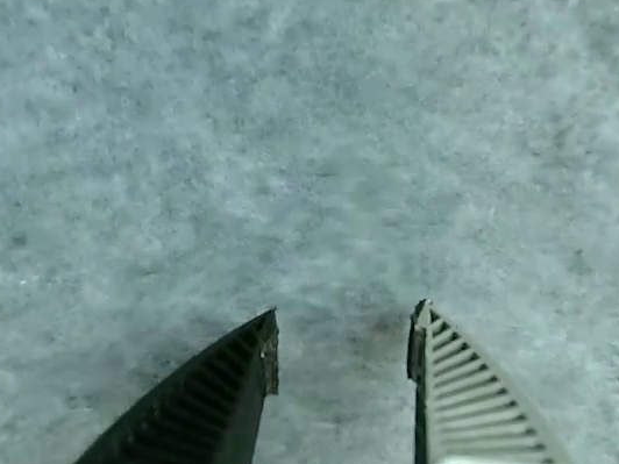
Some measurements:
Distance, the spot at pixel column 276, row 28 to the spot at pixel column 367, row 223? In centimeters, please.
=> 4.8 cm
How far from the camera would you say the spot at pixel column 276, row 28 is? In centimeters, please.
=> 11.6 cm
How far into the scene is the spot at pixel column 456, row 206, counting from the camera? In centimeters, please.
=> 12.2 cm
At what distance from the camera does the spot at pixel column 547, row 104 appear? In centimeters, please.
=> 11.8 cm
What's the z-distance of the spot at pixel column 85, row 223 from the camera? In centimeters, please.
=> 12.4 cm
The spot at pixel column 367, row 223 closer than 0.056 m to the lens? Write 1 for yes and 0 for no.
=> 0
